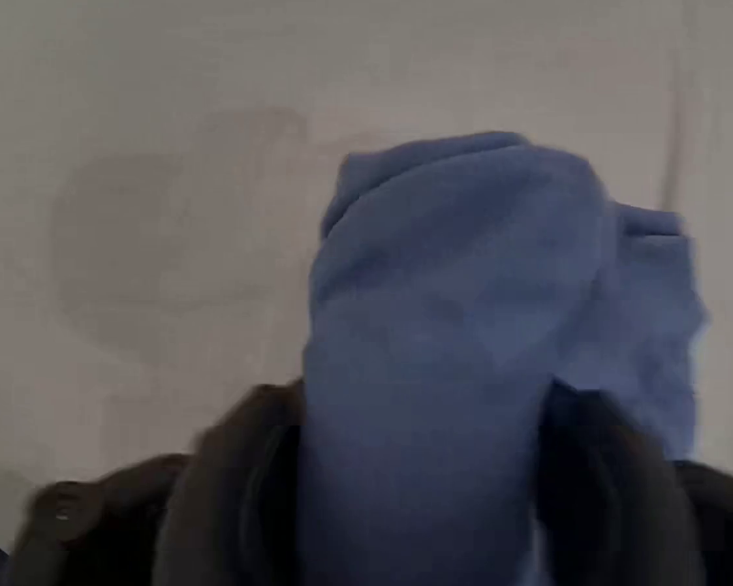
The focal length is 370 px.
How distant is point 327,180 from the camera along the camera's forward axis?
0.165m

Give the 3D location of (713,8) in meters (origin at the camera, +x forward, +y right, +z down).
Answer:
(0.193, 0.381, -0.302)

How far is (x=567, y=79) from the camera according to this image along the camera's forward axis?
173mm

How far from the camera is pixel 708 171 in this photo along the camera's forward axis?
0.190m

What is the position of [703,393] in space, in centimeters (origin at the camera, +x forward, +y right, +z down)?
(19.8, 24.5, 9.4)

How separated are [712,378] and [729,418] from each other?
0.208ft

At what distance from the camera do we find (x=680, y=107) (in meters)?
0.185

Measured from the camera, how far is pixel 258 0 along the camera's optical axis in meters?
0.156

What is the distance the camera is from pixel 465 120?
167mm

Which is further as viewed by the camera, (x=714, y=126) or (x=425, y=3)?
(x=714, y=126)

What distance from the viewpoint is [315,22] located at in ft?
0.525

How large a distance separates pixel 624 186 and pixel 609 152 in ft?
0.076

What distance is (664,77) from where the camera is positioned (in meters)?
0.183

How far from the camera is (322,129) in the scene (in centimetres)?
16.4

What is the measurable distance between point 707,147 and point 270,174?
0.318m

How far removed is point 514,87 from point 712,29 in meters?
0.312

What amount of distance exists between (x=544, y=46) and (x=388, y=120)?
0.117 meters

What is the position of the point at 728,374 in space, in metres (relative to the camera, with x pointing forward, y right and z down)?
(0.201, 0.284, 0.087)

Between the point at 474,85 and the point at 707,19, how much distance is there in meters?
0.337
